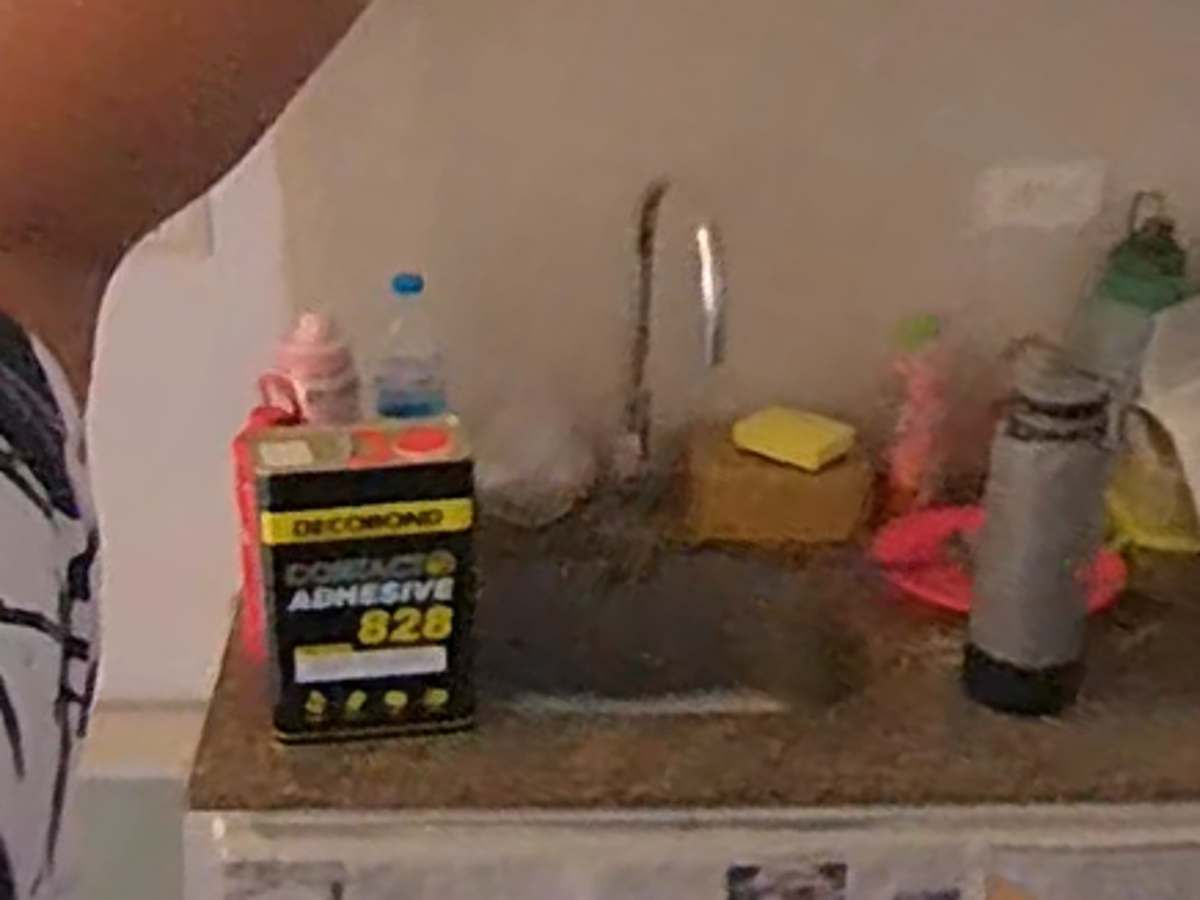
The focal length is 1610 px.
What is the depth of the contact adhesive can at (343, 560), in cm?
131.0
